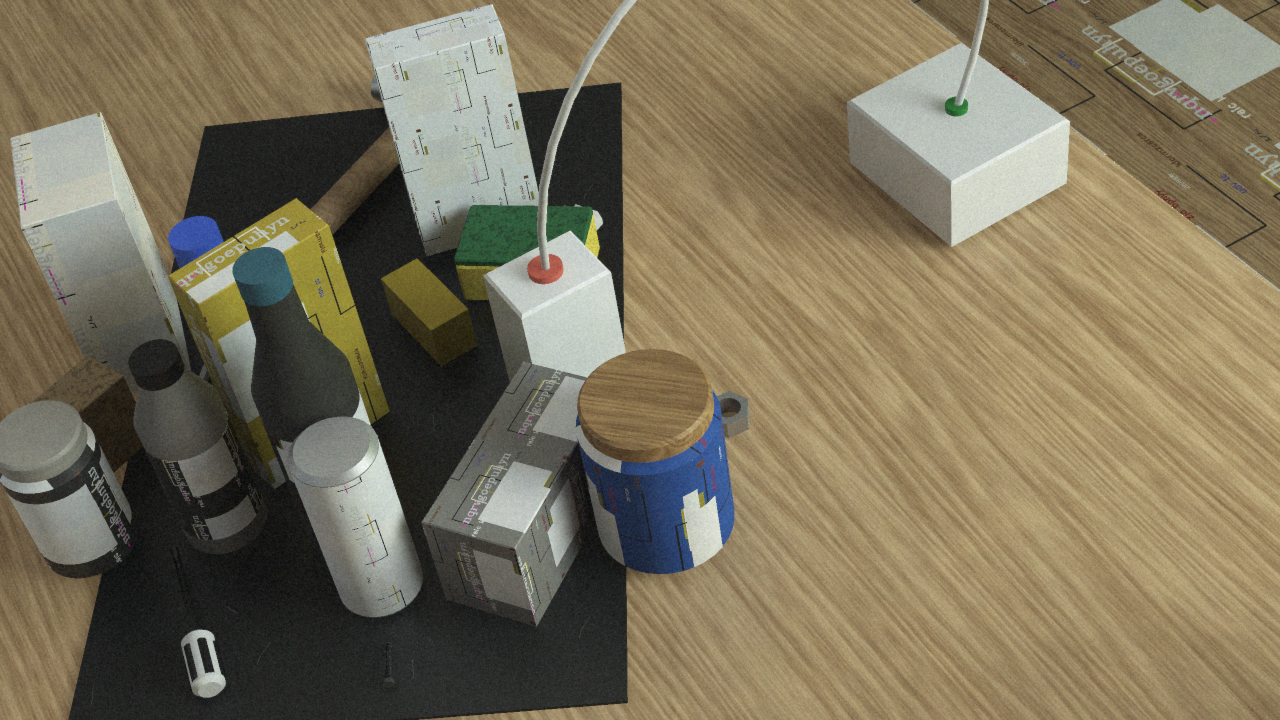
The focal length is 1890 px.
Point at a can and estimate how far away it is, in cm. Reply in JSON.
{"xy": [356, 515], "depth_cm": 108.4}
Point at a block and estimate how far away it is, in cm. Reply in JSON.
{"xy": [429, 312], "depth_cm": 128.7}
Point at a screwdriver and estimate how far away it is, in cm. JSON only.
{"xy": [199, 647], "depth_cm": 113.2}
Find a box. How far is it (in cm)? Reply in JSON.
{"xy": [94, 242], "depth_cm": 122.2}
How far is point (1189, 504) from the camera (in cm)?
114.5
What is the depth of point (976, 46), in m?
1.288
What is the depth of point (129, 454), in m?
1.273
